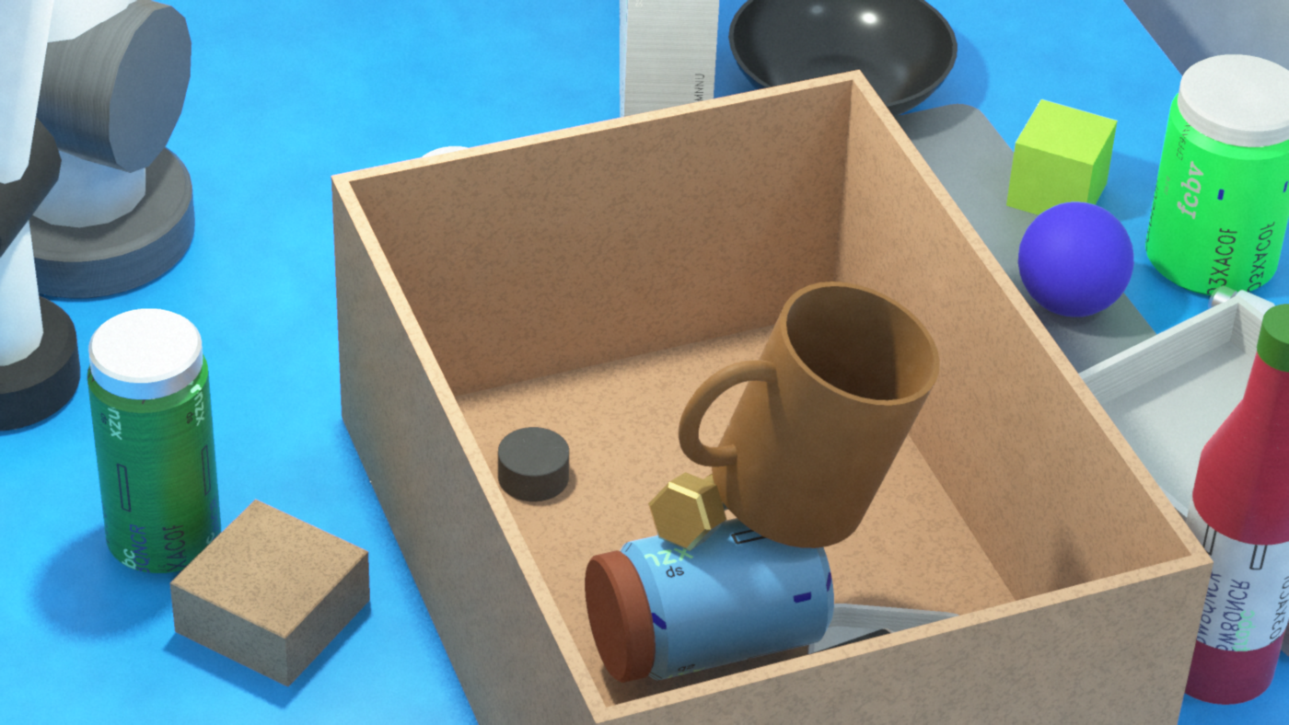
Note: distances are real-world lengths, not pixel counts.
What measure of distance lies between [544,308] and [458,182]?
112mm

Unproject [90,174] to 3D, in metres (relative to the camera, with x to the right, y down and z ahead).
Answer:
(-0.315, -0.107, 1.730)

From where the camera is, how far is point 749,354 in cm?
173.6

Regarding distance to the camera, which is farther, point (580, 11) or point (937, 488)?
point (580, 11)

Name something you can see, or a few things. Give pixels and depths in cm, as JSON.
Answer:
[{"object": "jar", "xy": [1223, 177], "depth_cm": 173.2}]

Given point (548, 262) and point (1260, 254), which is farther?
point (1260, 254)

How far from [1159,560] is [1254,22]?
0.793m

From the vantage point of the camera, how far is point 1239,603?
59.15 inches

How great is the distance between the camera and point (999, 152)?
1.891 m

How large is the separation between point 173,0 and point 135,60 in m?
0.314

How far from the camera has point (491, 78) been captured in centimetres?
193.3

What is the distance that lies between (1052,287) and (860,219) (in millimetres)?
129

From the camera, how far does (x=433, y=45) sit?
1.958 m

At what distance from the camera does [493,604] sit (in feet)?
4.705

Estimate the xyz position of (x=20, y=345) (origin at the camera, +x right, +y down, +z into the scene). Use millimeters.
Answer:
(-341, -9, 1659)

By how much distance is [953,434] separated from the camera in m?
1.628

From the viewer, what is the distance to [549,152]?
1.610 meters

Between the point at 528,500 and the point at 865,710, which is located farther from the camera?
the point at 528,500
